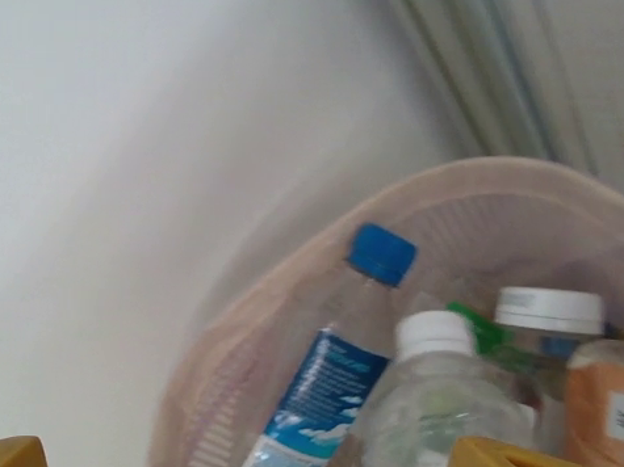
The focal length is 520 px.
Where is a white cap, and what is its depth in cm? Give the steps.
Position in the image: (527, 307)
Edge pixels: (548, 330), (552, 291)
Span in pixels = √((552 − 548)² + (330 − 291)²) = 39 px
Actual span ≈ 1.7 cm
Distance = focal length × actual span ÷ span in pixels = 520 × 1.7 ÷ 39 = 22.7 cm
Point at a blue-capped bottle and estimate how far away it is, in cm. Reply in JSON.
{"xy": [334, 349], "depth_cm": 24.4}
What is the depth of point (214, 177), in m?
0.391
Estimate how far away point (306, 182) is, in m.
0.434
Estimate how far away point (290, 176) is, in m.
0.424
